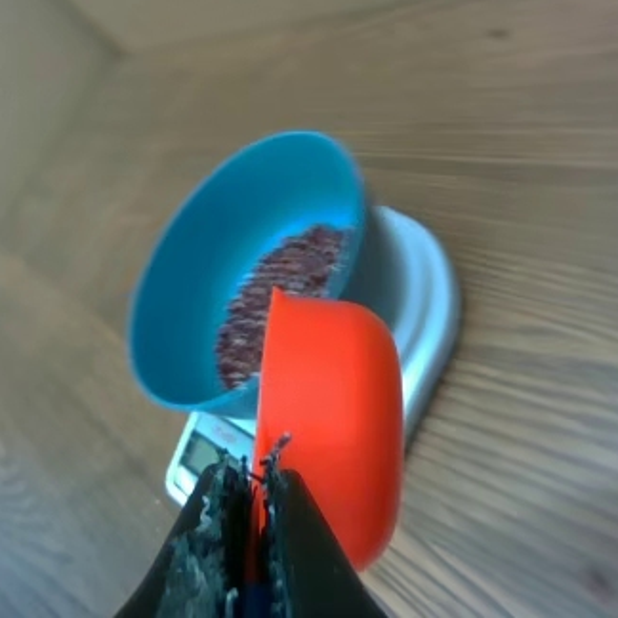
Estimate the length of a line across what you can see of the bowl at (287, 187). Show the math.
Real size ~ 16.6 cm
Opposite edges: (154, 401), (337, 142)
Size in the image = sqrt((337 - 154)**2 + (401 - 142)**2) = 317 px
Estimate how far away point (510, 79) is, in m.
0.412
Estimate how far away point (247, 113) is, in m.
0.640
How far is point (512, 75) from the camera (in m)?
0.413
